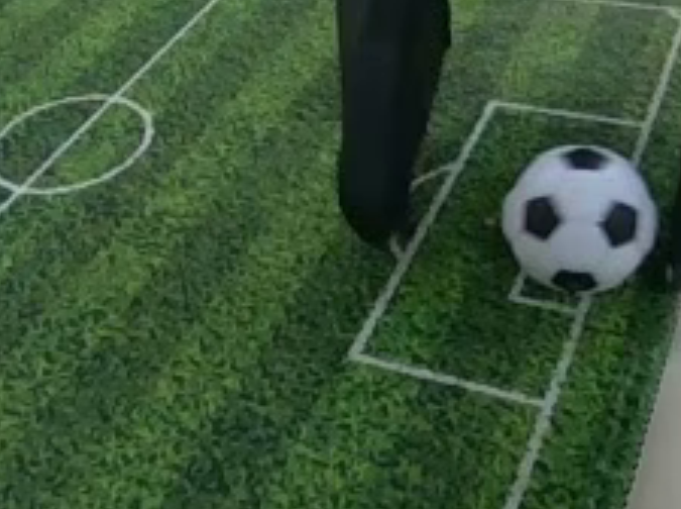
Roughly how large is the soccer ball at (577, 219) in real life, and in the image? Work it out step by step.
Physical size ≈ 2.3 cm
Opposite edges: (503, 219), (655, 219)
Size in pixels = 655 − 503 = 152 px
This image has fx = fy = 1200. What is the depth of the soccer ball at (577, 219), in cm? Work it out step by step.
Distance = focal length × physical size ÷ size in pixels = 1200 × 2.3 ÷ 152 = 18.2 cm
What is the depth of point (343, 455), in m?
0.164
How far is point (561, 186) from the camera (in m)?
0.187
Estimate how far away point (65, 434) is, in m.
0.173
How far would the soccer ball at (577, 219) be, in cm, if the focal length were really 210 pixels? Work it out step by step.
Distance = focal length × physical size ÷ size in pixels = 210 × 2.3 ÷ 152 = 3.2 cm
